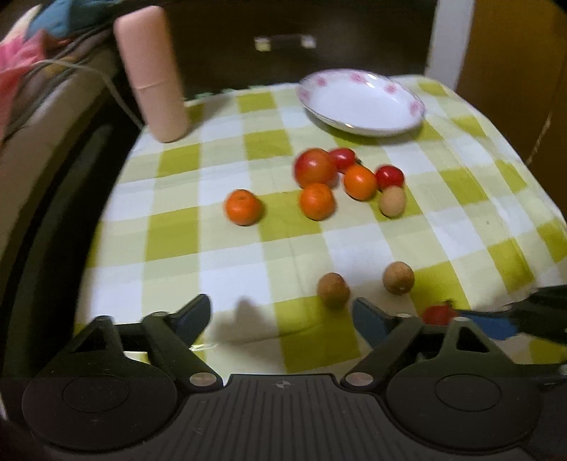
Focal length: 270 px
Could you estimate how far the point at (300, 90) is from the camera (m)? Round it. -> 0.33 m.
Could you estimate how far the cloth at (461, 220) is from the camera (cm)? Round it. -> 24 cm.
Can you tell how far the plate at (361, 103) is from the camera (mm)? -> 350 mm.
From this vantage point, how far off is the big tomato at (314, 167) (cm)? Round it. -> 24 cm.
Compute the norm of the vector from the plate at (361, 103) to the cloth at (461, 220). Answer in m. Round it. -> 0.23 m.
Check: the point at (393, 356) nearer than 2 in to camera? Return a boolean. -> False
